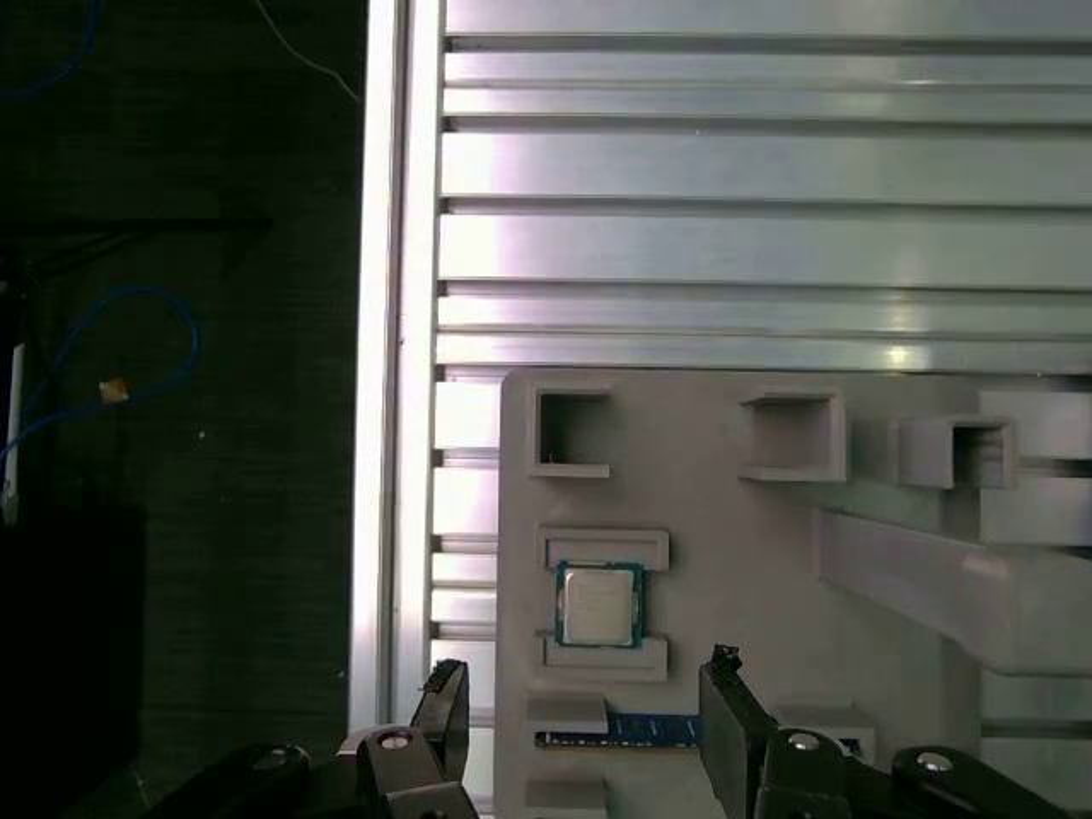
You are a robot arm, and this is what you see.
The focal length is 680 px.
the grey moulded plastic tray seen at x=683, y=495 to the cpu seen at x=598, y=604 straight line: 6.2 centimeters
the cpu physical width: 3.9 centimeters
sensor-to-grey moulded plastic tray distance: 30.7 centimeters
